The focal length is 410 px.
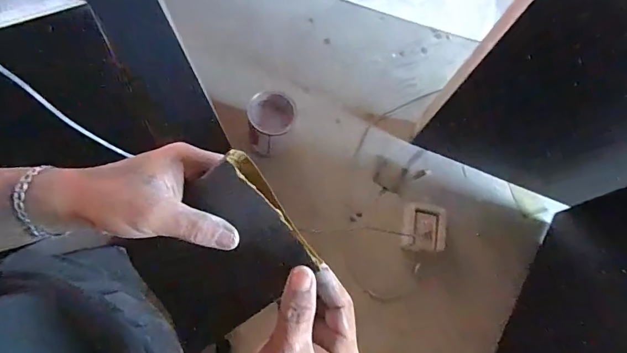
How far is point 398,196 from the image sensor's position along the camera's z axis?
143.4 centimetres

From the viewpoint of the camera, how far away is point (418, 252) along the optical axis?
1.35 metres

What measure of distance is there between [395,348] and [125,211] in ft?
4.00

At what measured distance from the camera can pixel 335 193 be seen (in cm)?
144.9

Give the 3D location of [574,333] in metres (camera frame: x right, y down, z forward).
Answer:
(0.738, 0.444, 1.145)

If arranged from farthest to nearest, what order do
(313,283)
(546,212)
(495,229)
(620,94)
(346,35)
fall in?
(346,35) > (546,212) > (495,229) > (620,94) > (313,283)

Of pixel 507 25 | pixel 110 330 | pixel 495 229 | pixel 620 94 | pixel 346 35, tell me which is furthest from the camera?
pixel 346 35

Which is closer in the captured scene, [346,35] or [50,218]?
[50,218]

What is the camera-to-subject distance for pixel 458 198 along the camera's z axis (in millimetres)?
1433

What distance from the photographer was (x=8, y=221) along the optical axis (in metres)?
0.30

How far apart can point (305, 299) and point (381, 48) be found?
5.176ft

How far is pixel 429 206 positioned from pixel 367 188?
22.1 centimetres

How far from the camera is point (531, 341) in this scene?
3.989 ft

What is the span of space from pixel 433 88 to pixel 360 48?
0.34 metres

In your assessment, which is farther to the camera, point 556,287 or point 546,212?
point 546,212

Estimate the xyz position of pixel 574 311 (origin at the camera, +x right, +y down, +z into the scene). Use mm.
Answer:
(762, 394, 1182)

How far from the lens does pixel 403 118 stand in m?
1.58

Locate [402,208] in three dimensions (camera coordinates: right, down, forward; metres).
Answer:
(0.309, 0.112, 1.403)

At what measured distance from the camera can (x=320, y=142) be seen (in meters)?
1.52

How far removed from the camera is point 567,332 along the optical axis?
116.2 cm

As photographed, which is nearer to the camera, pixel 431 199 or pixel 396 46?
pixel 431 199

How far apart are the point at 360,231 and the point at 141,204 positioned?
1127 mm

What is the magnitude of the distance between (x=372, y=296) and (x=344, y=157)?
502mm
